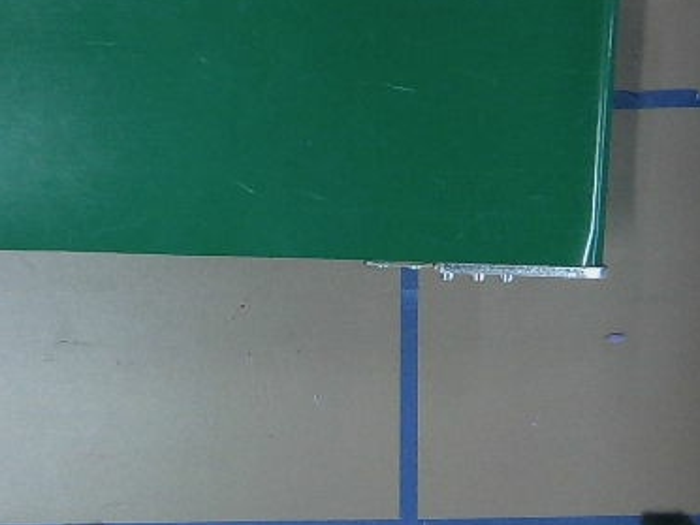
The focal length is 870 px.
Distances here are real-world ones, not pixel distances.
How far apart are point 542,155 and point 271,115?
128 millimetres

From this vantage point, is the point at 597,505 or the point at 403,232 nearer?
the point at 403,232

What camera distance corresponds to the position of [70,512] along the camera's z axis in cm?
50.1

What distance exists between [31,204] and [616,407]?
335mm

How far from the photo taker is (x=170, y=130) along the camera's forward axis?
0.401 metres

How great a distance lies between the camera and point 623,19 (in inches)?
18.36

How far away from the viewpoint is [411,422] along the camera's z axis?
1.640 ft

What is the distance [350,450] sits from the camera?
50.1 centimetres

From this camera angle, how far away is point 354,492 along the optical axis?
0.505m

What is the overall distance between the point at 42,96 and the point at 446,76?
18.9 centimetres

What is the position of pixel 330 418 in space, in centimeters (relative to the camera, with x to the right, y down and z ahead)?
(-1.1, 8.8, 49.7)

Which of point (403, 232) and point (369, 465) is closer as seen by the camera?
point (403, 232)

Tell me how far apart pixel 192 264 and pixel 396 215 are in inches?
5.13

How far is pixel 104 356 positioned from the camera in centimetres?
48.6

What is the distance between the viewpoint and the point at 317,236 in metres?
0.410

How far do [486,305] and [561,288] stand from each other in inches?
1.68

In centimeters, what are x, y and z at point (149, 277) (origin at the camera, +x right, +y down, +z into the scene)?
(-11.1, 0.8, 47.9)

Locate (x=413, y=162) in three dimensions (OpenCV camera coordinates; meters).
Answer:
(0.029, -0.047, 0.408)

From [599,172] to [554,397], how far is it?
0.148m

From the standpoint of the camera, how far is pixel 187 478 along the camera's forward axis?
0.500m

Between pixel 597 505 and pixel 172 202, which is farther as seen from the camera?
pixel 597 505
